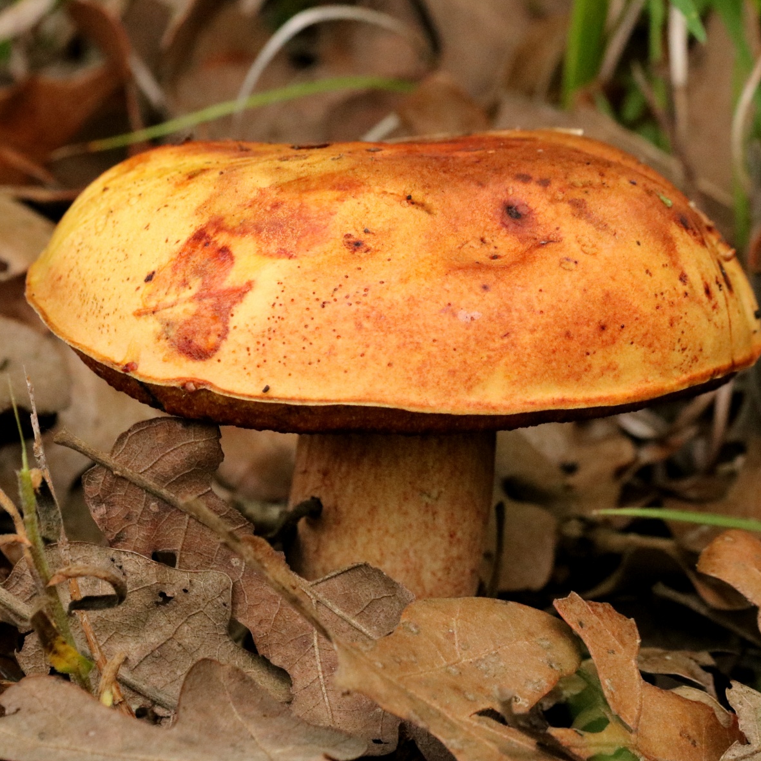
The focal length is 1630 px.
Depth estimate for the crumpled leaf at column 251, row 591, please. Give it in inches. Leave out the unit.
9.3
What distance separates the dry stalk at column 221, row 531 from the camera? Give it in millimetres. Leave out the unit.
206
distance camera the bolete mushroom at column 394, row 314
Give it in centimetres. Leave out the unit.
21.1
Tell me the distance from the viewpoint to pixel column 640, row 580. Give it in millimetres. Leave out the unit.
284
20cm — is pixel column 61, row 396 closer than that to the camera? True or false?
False.
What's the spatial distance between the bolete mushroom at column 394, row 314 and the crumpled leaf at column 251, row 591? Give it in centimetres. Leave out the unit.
5.1
